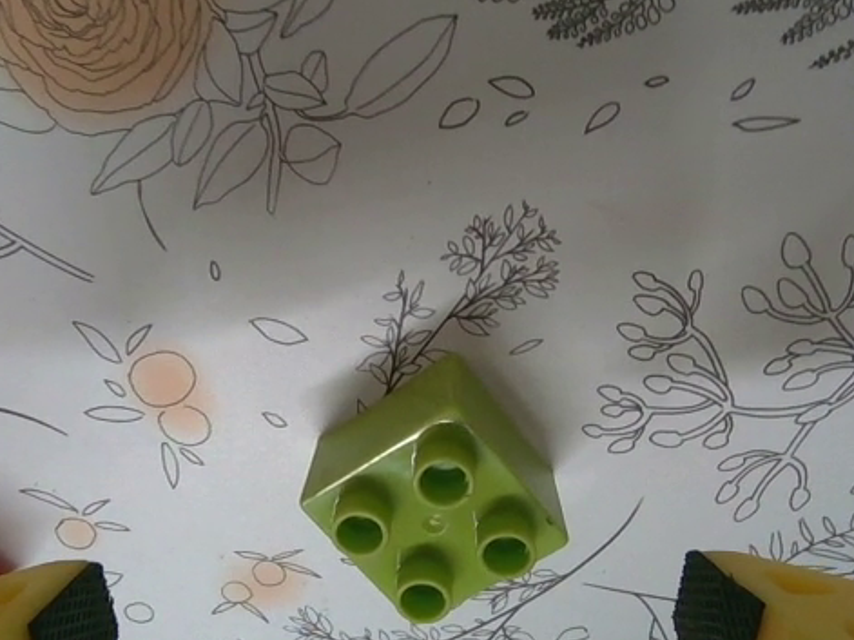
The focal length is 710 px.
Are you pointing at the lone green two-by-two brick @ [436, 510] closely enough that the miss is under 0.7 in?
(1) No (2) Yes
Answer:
(2) Yes
